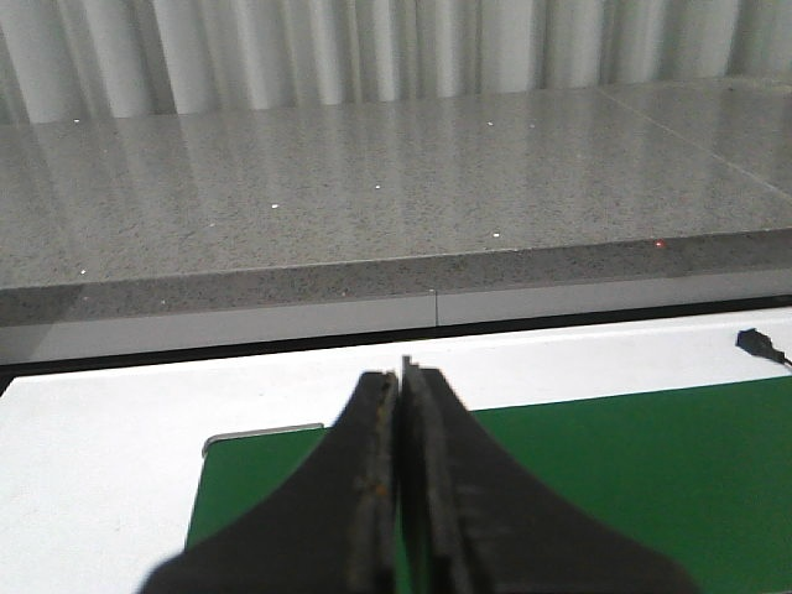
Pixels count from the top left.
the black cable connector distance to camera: 57cm
